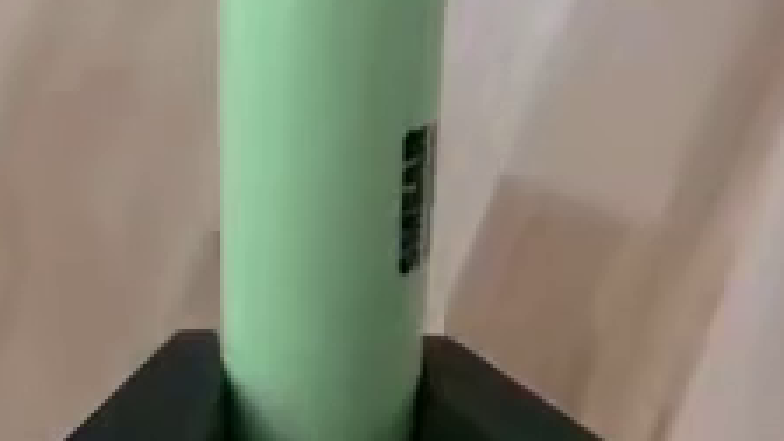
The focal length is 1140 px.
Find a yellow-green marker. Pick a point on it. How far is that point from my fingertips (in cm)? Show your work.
Where the fingertips would meet: pixel (333, 396), depth ≈ 11.0 cm
Yellow-green marker: pixel (334, 117), depth ≈ 8.1 cm
Ahead = object depth − fingertip depth = 8.1 − 11.0 = -2.9 cm
Right of the fingertips ≈ -0.3 cm
Down from the fingertips ≈ -2.5 cm
Straight-line distance = √(ahead² + right² + down²) = √((-2.9)² + (-0.3)² + (-2.5)²) = 3.8 cm
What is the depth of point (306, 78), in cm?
8.0
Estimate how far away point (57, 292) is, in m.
0.201
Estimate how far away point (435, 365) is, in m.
0.098
